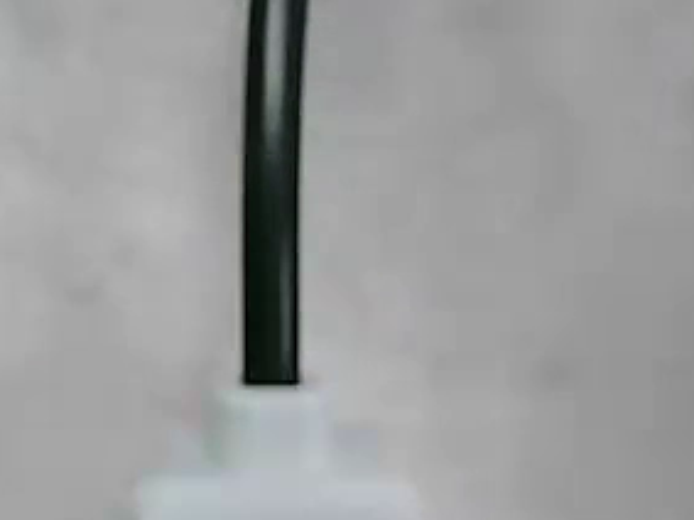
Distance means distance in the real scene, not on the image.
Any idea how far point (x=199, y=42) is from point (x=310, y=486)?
Approx. 47 millimetres.

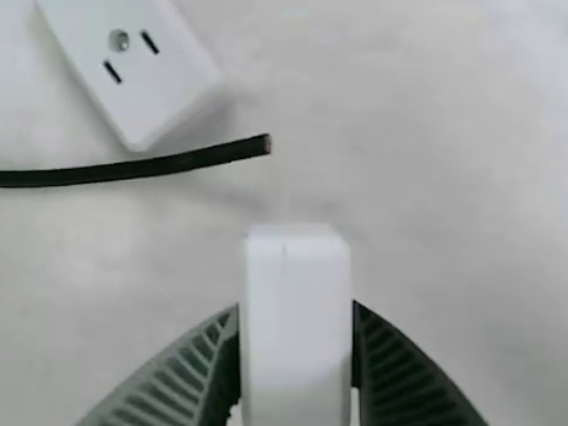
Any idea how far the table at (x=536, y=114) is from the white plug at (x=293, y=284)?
Approx. 77 millimetres.

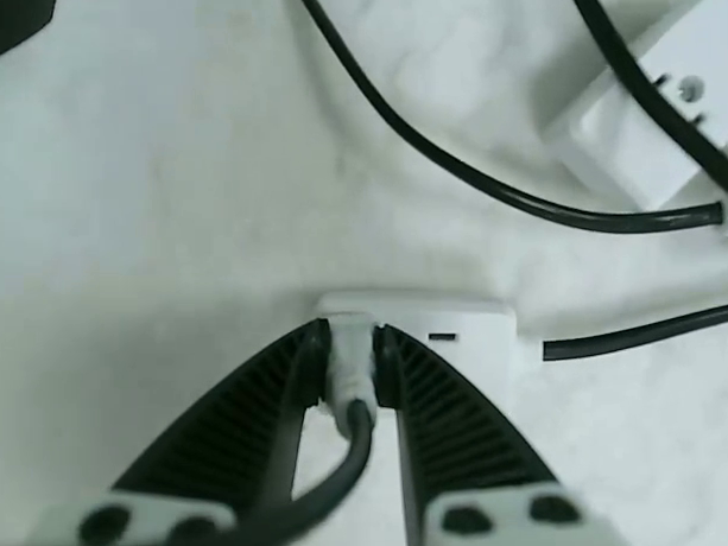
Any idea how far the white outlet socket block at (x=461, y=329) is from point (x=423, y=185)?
Approx. 40 millimetres.

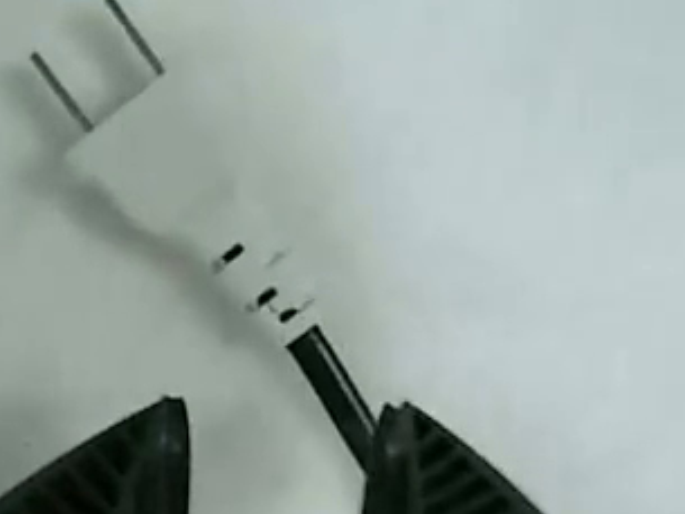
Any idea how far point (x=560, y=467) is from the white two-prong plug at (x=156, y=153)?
Approx. 78 millimetres.

